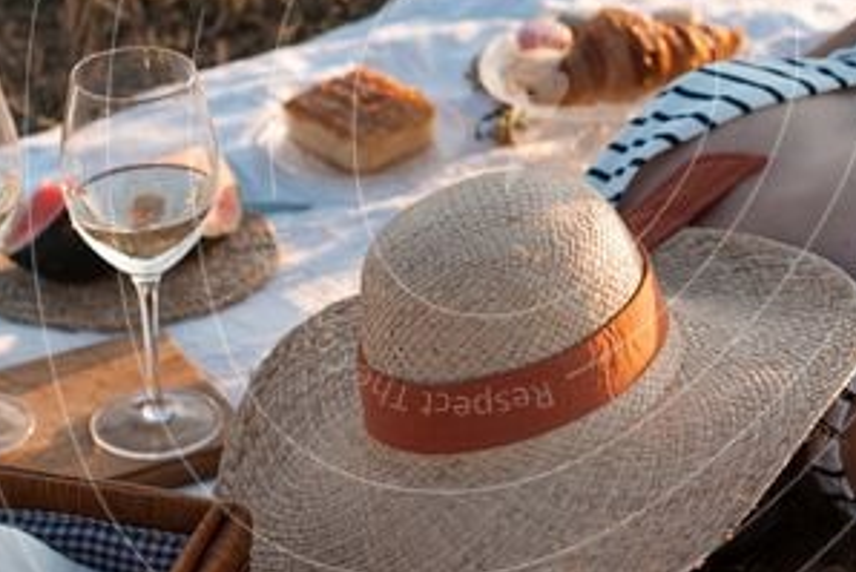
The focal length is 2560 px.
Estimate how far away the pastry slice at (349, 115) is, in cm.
347.9
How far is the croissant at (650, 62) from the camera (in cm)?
349.4
